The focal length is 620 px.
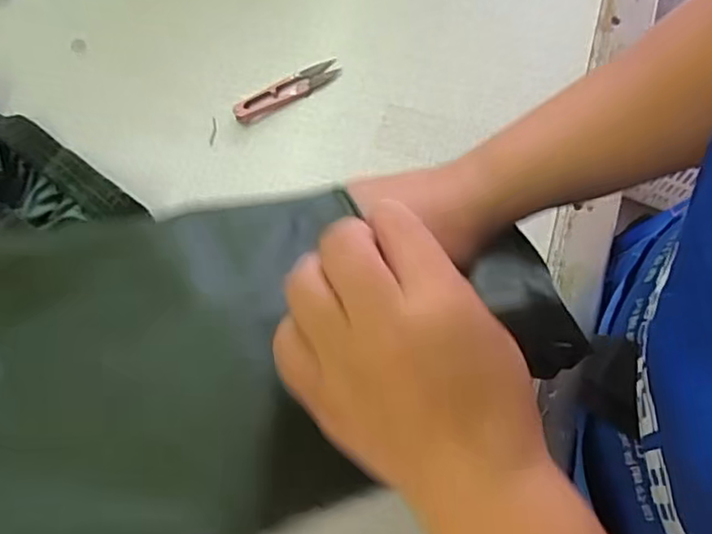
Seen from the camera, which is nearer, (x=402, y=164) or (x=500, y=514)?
(x=500, y=514)

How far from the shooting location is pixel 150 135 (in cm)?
58.5

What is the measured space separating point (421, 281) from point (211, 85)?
1.409 ft

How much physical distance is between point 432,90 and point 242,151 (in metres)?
0.18

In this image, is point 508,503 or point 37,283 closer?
point 508,503

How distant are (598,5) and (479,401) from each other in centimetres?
51.4

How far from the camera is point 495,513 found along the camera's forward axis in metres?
0.22

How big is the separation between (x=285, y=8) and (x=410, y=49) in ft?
0.41

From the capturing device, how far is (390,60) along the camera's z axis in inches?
23.39

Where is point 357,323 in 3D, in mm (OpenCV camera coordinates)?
(1, 21, 218)

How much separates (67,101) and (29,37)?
76 mm

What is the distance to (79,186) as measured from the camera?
0.55m

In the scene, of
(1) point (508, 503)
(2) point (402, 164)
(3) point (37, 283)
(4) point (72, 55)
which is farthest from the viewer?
(4) point (72, 55)

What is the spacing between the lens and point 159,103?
1.960 ft

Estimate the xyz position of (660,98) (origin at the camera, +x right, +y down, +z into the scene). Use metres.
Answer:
(0.154, -0.083, 0.311)

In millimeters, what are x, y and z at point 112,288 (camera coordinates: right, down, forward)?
(-112, 12, 297)

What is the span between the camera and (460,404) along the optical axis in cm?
20.9

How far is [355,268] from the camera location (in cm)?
22.8

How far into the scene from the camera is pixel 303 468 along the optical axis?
284 mm

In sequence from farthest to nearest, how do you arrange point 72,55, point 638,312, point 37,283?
1. point 72,55
2. point 638,312
3. point 37,283

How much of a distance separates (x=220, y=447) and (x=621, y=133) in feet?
0.81

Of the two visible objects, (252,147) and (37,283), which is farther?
(252,147)

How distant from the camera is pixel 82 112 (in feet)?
1.96
